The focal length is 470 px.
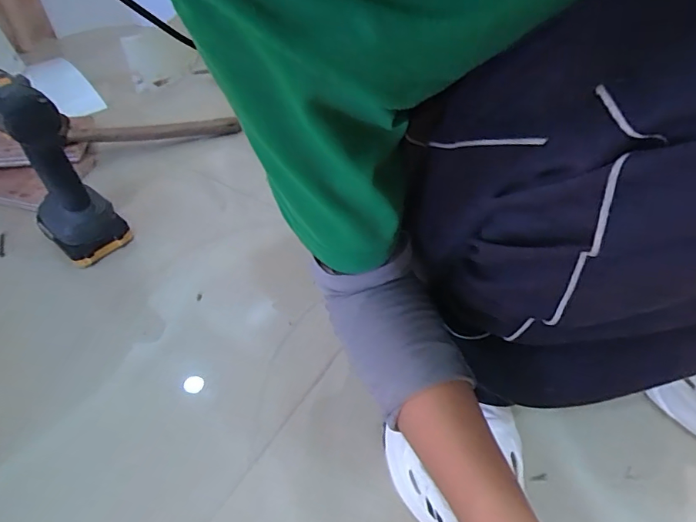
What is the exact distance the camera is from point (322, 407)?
18.45 inches

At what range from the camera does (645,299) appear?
0.653 feet

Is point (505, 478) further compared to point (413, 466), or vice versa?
point (413, 466)

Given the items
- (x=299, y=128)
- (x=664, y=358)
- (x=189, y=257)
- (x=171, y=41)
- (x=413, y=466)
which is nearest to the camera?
(x=299, y=128)

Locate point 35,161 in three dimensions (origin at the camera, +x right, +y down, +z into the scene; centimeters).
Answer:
(-32.9, -10.4, 49.2)

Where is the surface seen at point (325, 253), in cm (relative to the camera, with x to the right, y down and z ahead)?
(-1.6, -0.5, 32.0)

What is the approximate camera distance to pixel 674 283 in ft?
0.597

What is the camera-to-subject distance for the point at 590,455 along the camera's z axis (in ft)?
1.451

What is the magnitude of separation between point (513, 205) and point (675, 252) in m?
0.073

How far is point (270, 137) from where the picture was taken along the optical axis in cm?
23.9

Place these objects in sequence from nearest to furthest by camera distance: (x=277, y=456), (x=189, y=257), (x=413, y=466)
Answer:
1. (x=413, y=466)
2. (x=277, y=456)
3. (x=189, y=257)

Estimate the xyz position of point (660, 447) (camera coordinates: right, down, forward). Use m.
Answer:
(0.295, 0.176, 0.448)

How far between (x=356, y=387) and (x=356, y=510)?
0.110m

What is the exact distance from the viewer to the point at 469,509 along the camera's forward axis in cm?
25.6

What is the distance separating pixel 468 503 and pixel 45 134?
0.539 meters

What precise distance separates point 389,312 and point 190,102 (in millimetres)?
781

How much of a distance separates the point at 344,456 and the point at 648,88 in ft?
1.281

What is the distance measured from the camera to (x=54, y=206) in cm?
55.6

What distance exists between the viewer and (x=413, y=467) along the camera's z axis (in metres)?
0.394

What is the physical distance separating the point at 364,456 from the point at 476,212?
0.281 m

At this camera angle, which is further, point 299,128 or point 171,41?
point 171,41

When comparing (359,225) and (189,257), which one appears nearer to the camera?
(359,225)

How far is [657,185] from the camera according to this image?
0.523 feet
